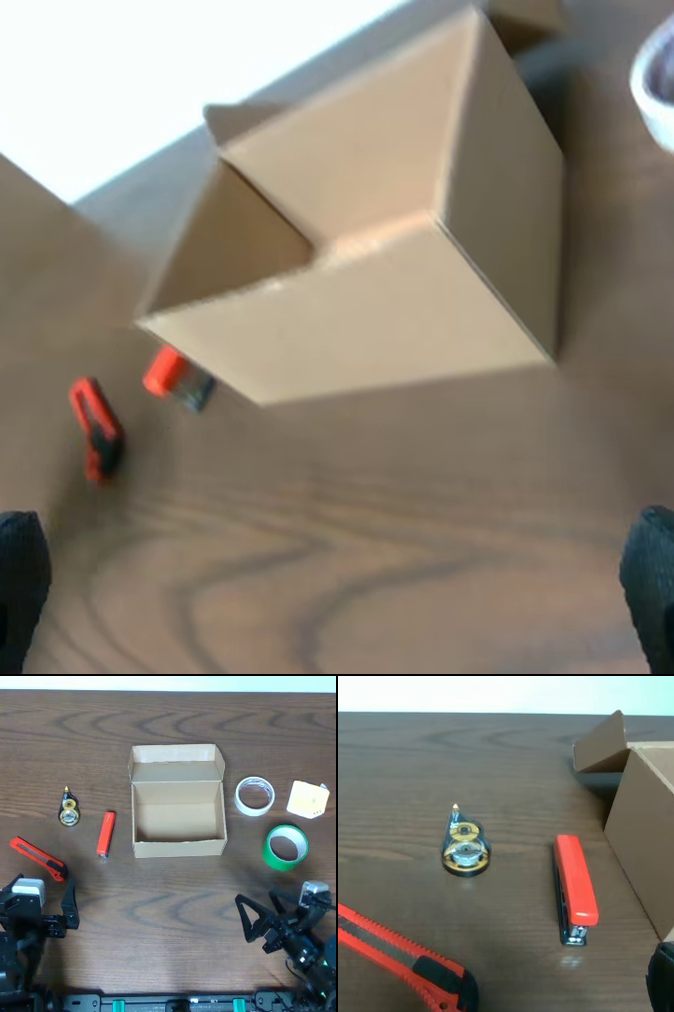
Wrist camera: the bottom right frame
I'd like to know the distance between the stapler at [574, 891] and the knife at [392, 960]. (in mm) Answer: Best guess: 137 millimeters.
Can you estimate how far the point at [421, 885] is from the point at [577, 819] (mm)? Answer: Just about 185 millimeters.
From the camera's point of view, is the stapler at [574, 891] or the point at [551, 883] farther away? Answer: The point at [551, 883], I'd say.
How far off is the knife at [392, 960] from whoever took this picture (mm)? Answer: I'd estimate 233 millimeters.
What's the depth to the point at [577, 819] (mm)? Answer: Roughly 379 millimeters.
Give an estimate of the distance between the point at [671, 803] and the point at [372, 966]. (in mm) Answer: My estimate is 243 millimeters.
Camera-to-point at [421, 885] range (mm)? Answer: About 294 millimeters.
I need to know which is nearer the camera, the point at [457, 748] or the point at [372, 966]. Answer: The point at [372, 966], I think.
